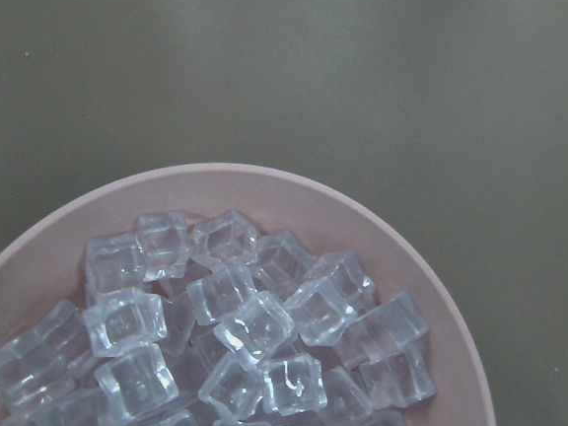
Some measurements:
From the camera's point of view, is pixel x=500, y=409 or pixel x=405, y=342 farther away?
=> pixel x=500, y=409
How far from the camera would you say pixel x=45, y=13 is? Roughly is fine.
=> around 306 mm
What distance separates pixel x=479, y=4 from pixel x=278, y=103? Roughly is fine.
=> around 198 mm
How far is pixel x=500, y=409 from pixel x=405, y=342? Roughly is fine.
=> around 128 mm
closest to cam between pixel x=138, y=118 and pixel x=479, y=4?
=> pixel x=138, y=118
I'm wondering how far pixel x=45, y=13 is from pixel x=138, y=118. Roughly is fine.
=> around 98 mm
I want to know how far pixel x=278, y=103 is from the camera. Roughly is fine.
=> around 313 mm
